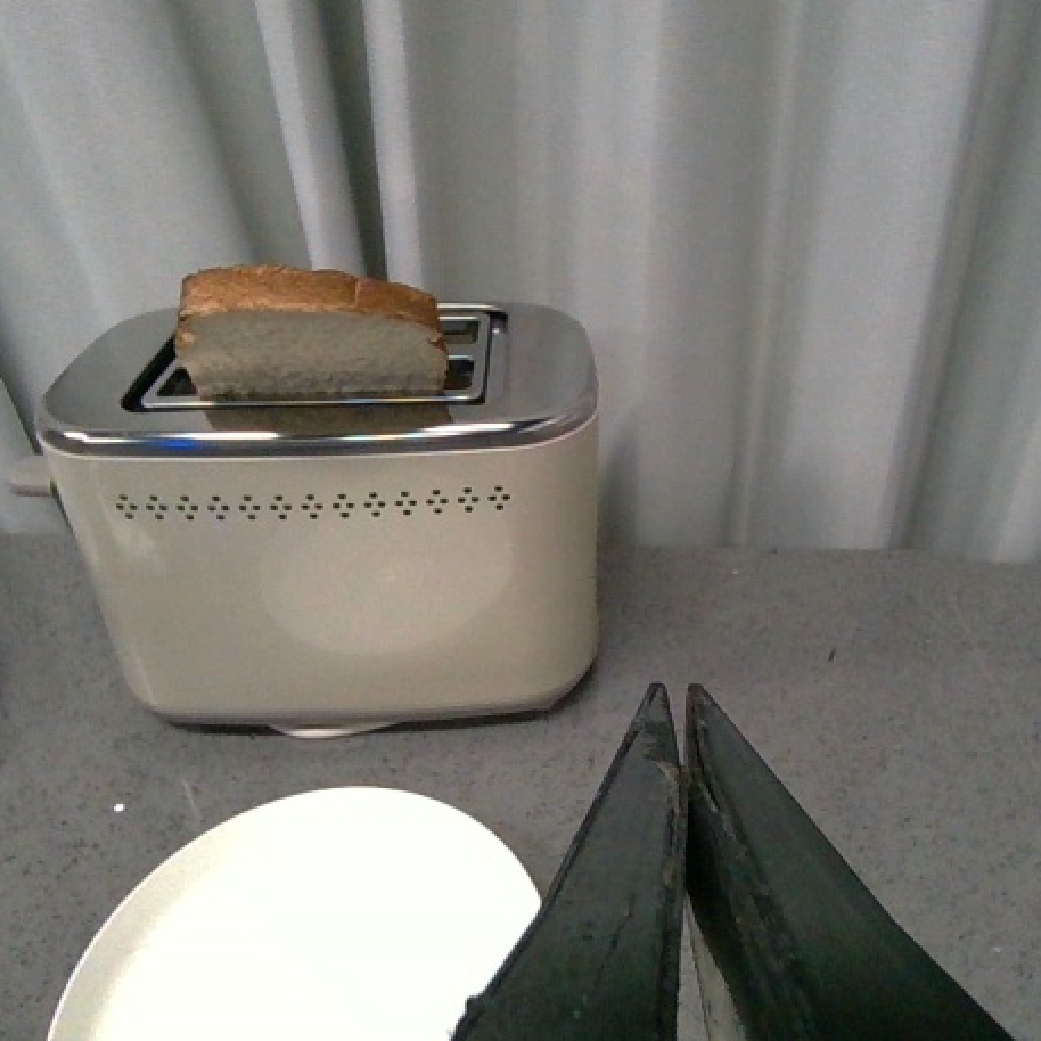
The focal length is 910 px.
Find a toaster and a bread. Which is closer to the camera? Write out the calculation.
Toaster: pixel (340, 527), depth: about 39.4 cm
Bread: pixel (310, 333), depth: about 34.3 cm
Comparison: 34.3 < 39.4
Closer: bread
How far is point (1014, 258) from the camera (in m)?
0.55
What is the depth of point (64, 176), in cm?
50.0
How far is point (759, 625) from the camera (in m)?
0.55
